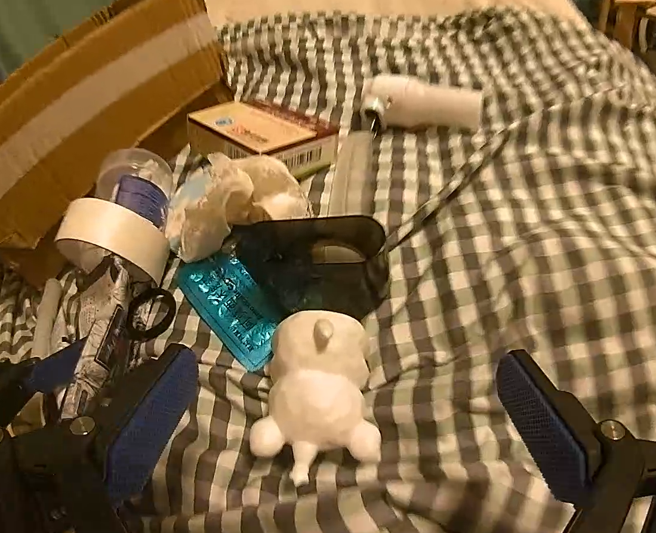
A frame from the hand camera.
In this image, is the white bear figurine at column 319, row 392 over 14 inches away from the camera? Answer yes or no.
No.
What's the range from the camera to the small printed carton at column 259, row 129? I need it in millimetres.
242 millimetres.
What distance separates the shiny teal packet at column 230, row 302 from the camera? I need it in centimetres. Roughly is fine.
21 centimetres.
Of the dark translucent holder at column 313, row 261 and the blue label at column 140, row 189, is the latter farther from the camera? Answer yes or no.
Yes.
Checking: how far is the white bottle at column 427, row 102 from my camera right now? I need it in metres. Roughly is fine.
0.26 metres.
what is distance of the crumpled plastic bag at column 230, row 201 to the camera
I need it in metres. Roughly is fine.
0.20 metres.
